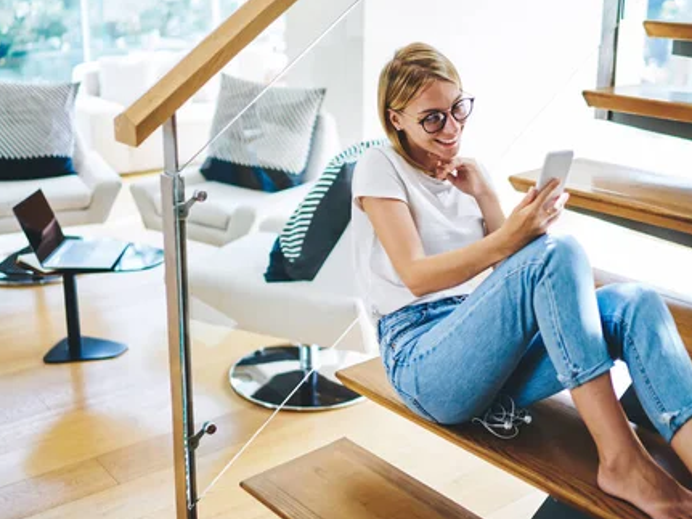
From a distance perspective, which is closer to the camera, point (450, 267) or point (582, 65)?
point (450, 267)

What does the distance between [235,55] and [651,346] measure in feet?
3.03

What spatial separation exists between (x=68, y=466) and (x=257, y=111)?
135 cm

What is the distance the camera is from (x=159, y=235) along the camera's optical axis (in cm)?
503

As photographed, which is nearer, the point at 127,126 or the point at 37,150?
the point at 127,126

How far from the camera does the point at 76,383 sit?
10.9ft

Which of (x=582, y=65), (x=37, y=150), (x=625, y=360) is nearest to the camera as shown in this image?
(x=625, y=360)

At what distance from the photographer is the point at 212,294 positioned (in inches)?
84.9

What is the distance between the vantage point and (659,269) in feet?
7.73

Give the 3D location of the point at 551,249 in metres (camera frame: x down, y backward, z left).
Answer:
(-0.02, -1.57, -0.34)

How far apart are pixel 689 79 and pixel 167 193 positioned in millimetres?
1513

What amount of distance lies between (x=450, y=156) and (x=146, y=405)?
1.66 metres

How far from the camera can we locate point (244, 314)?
256cm

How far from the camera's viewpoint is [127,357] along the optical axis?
3.53 metres

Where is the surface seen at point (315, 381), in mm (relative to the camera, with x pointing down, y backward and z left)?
(414, -3253, 103)

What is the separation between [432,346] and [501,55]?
0.82 meters

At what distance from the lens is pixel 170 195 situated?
74.7 inches

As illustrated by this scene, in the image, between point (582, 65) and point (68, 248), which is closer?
point (582, 65)

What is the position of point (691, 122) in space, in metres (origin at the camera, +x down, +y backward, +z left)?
(-0.34, -2.37, -0.86)

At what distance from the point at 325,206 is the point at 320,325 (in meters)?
0.43

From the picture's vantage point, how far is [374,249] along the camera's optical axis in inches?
74.1

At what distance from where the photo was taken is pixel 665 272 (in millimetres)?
2359

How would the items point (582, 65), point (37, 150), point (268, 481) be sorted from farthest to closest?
point (37, 150), point (582, 65), point (268, 481)
